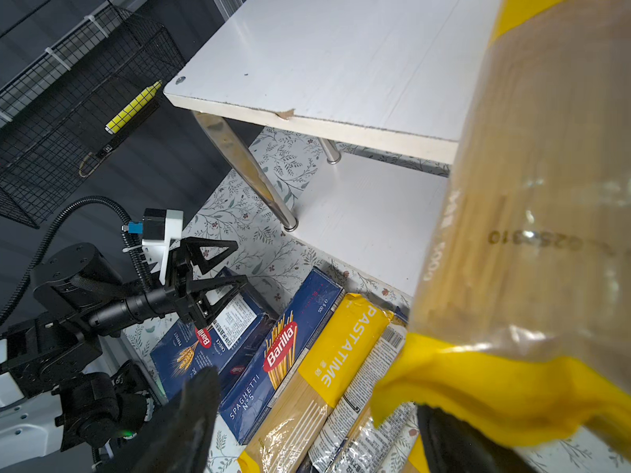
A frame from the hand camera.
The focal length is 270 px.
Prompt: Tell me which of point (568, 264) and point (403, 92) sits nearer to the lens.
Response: point (568, 264)

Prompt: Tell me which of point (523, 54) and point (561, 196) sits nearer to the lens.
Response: point (561, 196)

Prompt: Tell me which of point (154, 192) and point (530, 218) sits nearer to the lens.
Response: point (530, 218)

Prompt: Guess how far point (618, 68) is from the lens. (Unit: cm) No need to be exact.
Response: 8 centimetres

